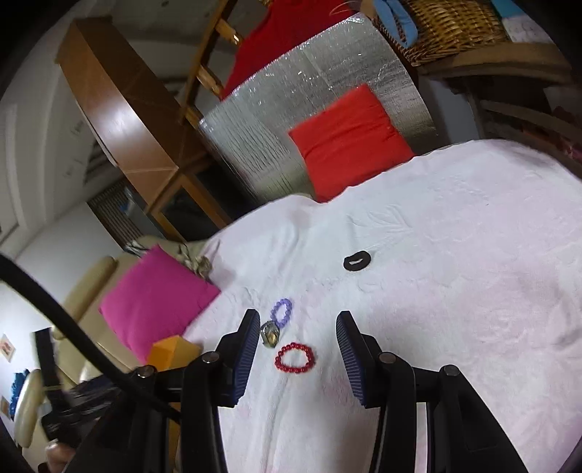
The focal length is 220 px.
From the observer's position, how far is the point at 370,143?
2.231ft

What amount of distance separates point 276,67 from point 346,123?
39.9 centimetres

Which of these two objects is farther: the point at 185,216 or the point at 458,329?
the point at 185,216

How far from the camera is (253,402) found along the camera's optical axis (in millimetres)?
284

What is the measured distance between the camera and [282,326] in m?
0.37

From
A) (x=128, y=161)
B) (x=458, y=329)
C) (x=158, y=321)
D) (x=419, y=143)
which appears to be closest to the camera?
(x=458, y=329)

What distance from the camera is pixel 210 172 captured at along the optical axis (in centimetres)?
103.0

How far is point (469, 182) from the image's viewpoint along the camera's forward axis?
0.32 metres

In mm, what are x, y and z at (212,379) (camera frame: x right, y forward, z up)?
(-28, 65, -42)

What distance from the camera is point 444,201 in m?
0.34

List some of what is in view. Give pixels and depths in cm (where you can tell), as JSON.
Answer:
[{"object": "purple bead bracelet", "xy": [281, 312]}, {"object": "red bead bracelet", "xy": [295, 357]}, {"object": "foil-faced panel", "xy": [291, 120], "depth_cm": 85.6}]

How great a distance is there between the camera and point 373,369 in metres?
0.07

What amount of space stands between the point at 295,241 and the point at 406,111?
733 mm

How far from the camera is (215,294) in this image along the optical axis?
0.69m

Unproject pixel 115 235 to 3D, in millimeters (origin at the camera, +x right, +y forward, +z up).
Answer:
(-3606, 3421, 421)

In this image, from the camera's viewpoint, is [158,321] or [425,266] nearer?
[425,266]

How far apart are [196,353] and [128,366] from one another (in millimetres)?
422

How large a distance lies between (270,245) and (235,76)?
82.3cm
